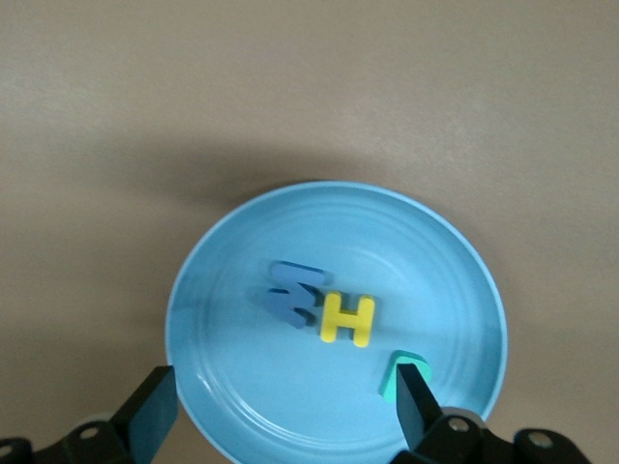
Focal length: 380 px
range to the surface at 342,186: 197 millimetres
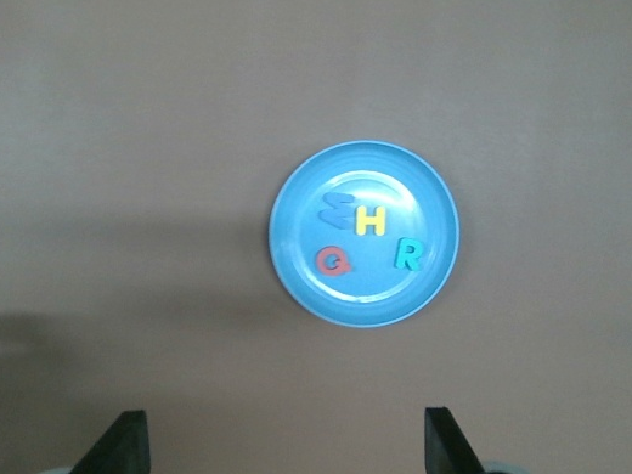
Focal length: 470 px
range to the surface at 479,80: 496 millimetres
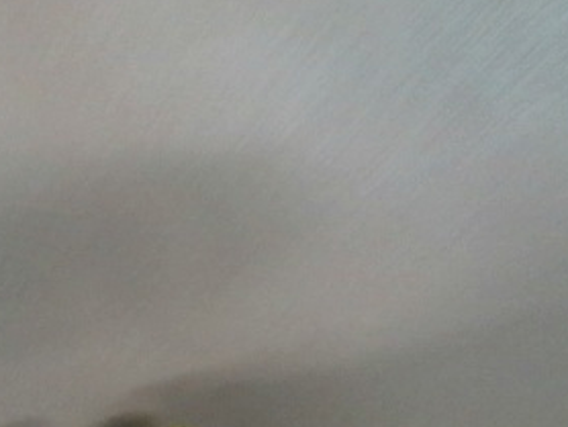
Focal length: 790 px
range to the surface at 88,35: 169 millimetres
